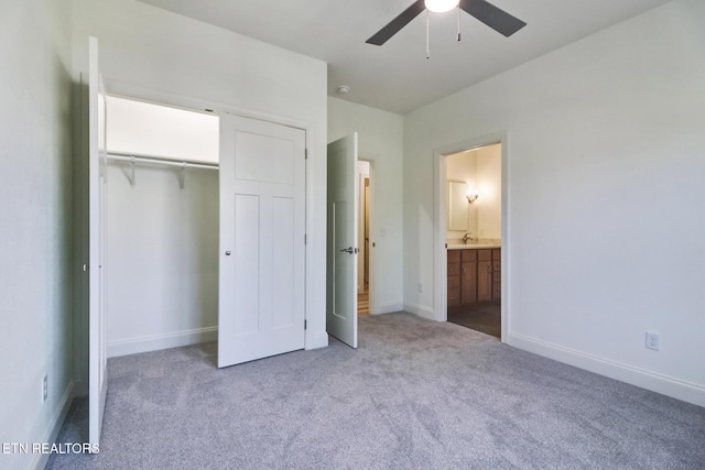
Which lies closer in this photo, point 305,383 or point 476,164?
point 305,383

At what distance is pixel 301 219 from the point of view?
2986 mm

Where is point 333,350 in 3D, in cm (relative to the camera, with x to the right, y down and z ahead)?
(-18, 107, 299)

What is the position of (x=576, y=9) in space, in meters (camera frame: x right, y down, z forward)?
(1.59, -1.60, 2.29)

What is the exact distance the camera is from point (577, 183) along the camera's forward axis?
8.93 feet

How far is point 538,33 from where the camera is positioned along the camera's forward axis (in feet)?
8.48

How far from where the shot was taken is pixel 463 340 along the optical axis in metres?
3.29

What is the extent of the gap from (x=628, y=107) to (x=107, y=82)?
12.4ft

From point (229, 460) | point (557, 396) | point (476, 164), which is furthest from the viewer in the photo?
point (476, 164)

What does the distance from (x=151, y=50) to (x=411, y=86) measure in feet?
8.13

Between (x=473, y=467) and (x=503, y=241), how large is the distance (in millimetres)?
2251

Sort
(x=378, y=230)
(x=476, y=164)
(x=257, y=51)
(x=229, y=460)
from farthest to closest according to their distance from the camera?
(x=476, y=164)
(x=378, y=230)
(x=257, y=51)
(x=229, y=460)

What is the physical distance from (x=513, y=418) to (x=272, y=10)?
315 centimetres

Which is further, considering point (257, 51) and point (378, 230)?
point (378, 230)

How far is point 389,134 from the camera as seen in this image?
4.47m

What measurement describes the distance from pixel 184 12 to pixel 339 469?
3132 millimetres

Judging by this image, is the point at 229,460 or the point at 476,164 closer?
the point at 229,460

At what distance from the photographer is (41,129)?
5.12 feet

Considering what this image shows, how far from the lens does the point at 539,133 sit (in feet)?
9.77

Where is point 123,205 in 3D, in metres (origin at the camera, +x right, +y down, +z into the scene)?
(-2.00, -0.26, 2.83)

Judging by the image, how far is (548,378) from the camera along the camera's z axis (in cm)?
247

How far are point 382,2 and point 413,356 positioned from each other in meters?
2.78

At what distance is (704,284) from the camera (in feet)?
6.93
